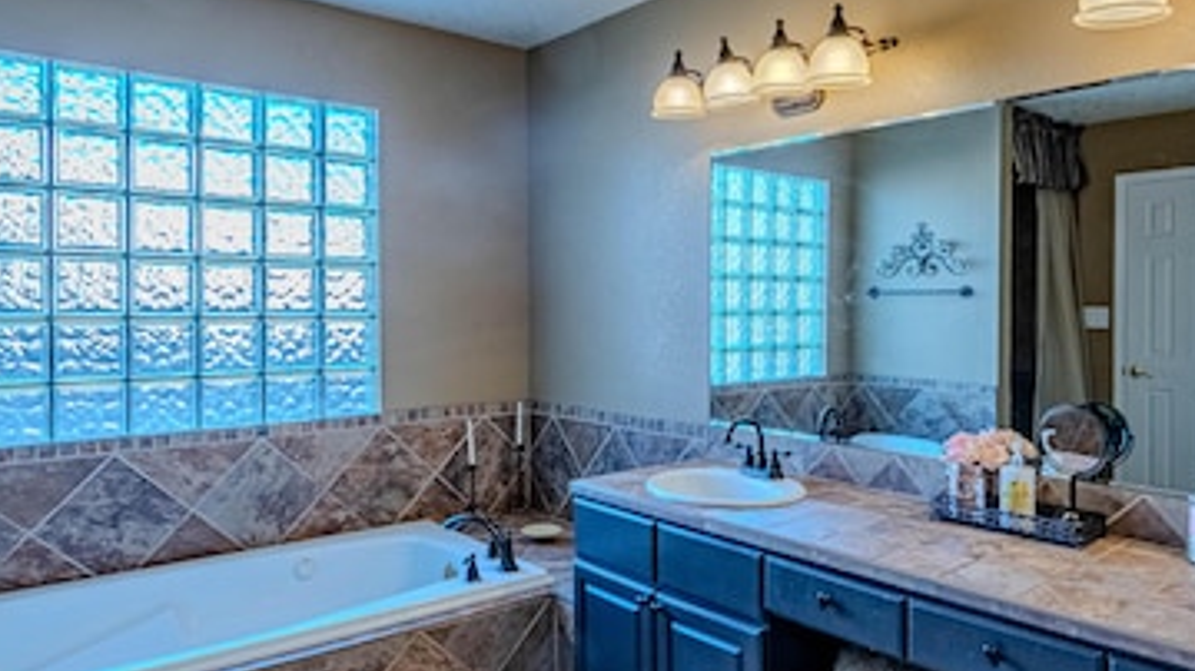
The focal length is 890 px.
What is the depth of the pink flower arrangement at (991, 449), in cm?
226.4
